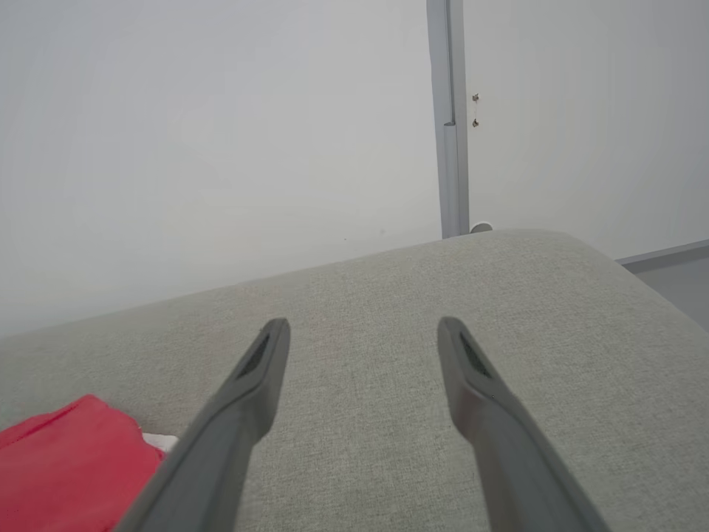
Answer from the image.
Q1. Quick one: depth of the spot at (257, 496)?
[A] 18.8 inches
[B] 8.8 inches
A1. [B]

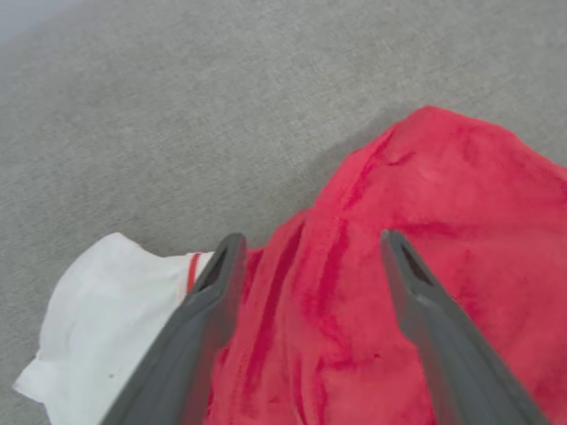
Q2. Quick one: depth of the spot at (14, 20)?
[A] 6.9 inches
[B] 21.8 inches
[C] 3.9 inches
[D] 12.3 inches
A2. [D]

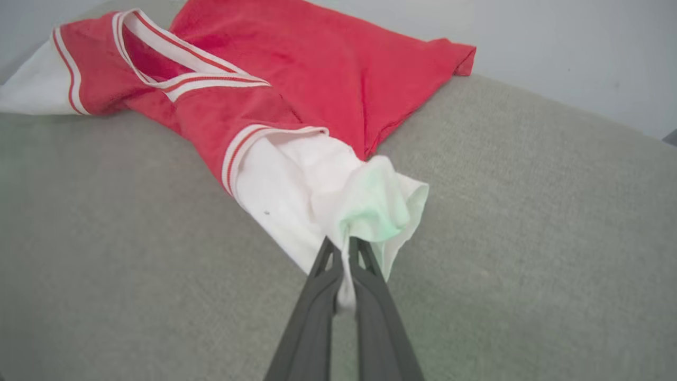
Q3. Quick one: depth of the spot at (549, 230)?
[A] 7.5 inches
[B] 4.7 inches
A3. [A]

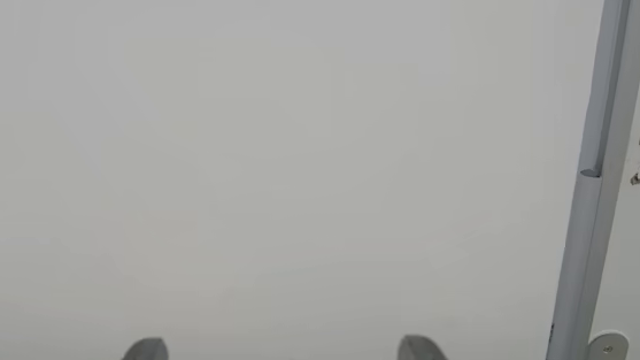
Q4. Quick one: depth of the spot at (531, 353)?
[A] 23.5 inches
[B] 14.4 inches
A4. [A]

